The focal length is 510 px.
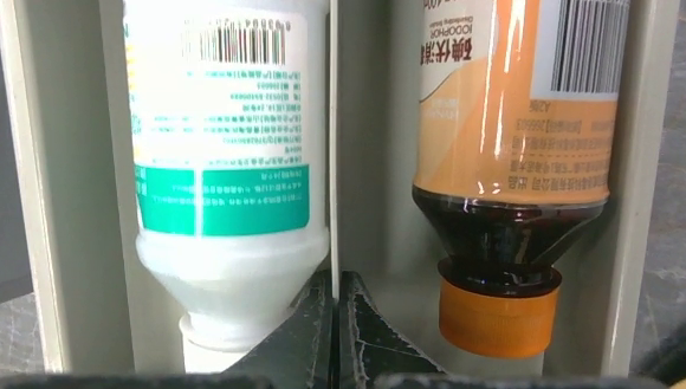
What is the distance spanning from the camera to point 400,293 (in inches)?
6.36

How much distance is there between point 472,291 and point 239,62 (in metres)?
0.074

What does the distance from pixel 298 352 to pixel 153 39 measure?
0.068m

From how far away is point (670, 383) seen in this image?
284 millimetres

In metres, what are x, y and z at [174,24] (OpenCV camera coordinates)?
(-0.033, -0.033, 0.103)

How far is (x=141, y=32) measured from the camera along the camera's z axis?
10.5cm

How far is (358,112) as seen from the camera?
153mm

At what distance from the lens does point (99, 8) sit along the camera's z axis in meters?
0.147

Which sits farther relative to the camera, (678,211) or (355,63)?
(678,211)

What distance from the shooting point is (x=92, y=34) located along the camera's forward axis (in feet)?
0.468

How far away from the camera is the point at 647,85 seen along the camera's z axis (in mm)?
122

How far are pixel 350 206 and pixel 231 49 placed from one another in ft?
0.217

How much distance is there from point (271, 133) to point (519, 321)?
0.236 feet

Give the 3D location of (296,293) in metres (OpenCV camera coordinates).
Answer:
(-0.011, 0.024, 0.122)

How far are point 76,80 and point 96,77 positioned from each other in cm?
1.3

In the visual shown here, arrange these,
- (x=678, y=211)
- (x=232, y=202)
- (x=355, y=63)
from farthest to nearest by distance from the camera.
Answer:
(x=678, y=211) > (x=355, y=63) > (x=232, y=202)

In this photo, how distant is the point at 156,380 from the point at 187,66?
8.1 centimetres

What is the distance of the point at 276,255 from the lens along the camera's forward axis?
110 mm

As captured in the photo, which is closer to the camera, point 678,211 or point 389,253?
point 389,253

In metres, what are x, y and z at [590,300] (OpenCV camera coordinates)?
(0.069, 0.030, 0.141)

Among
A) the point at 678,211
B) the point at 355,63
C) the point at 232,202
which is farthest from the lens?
the point at 678,211

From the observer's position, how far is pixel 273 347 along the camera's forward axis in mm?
88

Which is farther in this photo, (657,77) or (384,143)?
(384,143)
